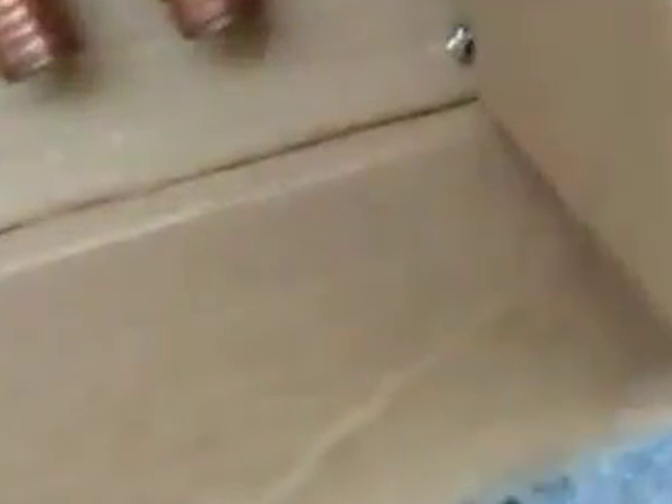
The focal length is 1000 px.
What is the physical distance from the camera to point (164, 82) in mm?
99

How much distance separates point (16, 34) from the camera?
0.092 metres

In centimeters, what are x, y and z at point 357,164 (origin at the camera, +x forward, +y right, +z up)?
(9.7, 0.2, 0.8)

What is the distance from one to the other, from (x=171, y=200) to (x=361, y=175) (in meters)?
0.020

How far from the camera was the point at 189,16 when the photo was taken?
91 mm

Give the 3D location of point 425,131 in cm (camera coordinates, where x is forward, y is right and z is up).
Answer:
(9.7, 0.9, 1.2)

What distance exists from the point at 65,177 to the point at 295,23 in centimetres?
2.8

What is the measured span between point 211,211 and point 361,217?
18mm

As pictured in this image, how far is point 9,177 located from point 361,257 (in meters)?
0.041

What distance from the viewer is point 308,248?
8.8cm

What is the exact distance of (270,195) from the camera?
3.86 inches

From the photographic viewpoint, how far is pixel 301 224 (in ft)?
0.302

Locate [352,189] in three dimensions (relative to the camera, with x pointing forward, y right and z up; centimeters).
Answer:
(9.4, 0.2, 0.6)

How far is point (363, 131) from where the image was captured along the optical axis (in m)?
0.099

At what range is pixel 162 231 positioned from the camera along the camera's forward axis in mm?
99

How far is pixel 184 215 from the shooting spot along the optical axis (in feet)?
0.328
